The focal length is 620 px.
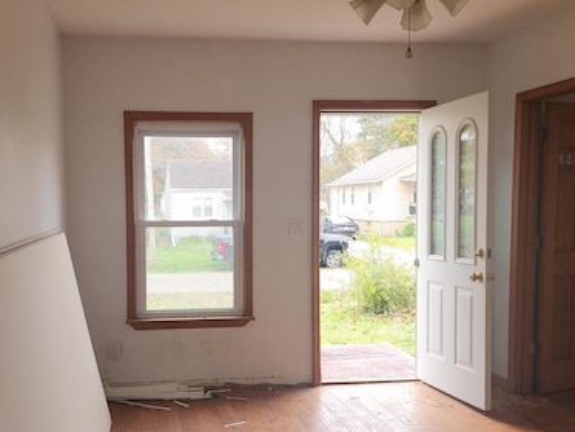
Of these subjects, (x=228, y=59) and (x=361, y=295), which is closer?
(x=228, y=59)

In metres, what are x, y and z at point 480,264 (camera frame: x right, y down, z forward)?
(1.25, 0.33, 4.24)

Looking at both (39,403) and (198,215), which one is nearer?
(39,403)

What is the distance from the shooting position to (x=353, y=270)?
853 centimetres

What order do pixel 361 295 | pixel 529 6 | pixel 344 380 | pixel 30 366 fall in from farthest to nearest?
pixel 361 295 > pixel 344 380 > pixel 529 6 > pixel 30 366

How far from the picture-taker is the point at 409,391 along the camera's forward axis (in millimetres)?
4655

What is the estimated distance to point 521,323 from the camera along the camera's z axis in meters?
4.66

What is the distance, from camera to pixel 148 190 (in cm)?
447

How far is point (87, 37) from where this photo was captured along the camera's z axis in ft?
14.0

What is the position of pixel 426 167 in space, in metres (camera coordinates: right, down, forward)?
(1.02, -0.36, 4.81)

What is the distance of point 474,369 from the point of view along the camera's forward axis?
14.1 ft

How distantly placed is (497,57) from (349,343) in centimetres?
323

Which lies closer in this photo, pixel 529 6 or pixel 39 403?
pixel 39 403

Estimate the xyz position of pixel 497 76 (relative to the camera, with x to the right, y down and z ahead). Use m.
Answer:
(1.54, -1.03, 4.91)

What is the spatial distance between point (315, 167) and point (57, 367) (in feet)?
8.64

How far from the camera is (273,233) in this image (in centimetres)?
462

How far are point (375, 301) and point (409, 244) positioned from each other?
5.37 feet

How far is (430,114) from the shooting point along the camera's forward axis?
4.73m

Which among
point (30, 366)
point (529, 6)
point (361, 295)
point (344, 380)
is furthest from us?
point (361, 295)

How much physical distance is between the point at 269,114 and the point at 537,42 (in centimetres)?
185

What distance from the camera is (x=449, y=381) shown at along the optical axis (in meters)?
4.54

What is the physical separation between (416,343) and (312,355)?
0.86m

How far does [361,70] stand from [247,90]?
0.88m
